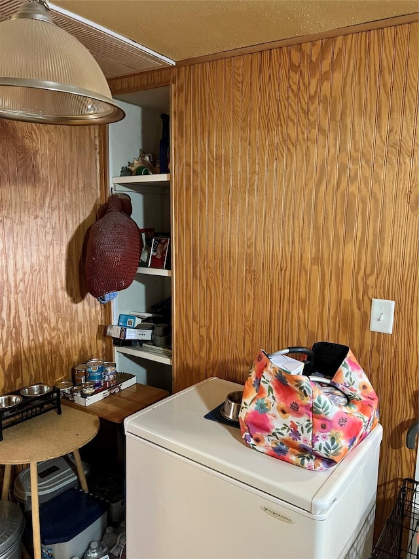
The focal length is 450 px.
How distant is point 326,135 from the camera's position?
1575 mm

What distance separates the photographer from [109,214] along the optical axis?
2.01 meters

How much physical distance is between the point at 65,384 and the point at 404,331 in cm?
147

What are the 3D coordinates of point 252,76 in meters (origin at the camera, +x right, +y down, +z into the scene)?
(0.16, -0.77, 1.70)

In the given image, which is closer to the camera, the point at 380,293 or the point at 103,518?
the point at 380,293

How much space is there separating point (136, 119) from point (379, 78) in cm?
128

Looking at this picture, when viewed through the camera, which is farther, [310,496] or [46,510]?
[46,510]

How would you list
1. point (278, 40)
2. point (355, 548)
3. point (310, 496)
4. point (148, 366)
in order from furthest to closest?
point (148, 366) → point (278, 40) → point (355, 548) → point (310, 496)

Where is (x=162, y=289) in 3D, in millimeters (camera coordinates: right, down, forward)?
(-268, 60, 2562)

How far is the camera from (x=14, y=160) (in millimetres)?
1855

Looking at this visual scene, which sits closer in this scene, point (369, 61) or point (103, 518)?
point (369, 61)

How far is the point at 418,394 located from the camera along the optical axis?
1499mm

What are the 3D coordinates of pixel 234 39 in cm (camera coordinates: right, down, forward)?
(9, -86, 160)

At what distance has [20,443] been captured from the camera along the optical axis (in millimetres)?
1621

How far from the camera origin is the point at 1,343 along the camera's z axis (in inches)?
73.5

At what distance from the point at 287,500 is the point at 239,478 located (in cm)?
15

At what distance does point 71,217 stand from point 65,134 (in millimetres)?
381

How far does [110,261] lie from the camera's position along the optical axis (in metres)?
1.92

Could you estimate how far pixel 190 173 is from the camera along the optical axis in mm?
1903

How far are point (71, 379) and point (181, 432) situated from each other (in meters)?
0.95

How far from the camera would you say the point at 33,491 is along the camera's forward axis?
5.10 ft

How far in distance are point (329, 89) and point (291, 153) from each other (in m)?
0.24

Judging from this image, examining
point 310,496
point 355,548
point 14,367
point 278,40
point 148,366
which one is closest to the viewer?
point 310,496
